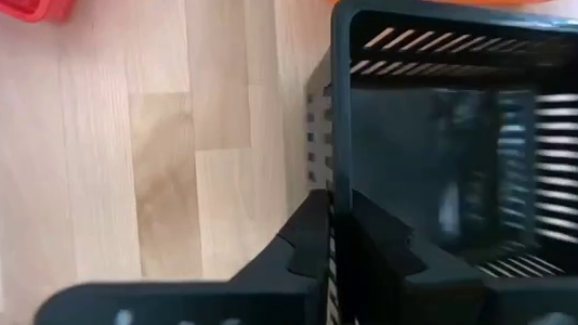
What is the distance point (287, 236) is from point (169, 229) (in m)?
0.235

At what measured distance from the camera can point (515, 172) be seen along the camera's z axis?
272 millimetres

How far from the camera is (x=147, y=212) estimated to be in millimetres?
282

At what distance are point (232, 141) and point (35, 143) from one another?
14.4 cm

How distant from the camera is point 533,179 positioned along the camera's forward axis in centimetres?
26.6

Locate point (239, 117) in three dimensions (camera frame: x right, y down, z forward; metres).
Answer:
(-0.042, -0.038, 0.300)

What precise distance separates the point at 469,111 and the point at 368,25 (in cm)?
18.9

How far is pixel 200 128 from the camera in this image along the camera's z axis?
0.957 feet

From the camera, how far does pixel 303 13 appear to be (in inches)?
11.99

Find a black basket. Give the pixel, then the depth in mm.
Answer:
(473, 142), 270 mm

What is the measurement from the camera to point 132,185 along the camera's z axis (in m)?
0.278

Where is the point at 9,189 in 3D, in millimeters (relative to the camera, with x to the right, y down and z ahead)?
(-202, 19, 257)

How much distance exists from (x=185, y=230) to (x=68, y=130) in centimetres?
11.6

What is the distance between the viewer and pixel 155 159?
281mm

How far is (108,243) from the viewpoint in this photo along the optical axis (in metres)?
0.276
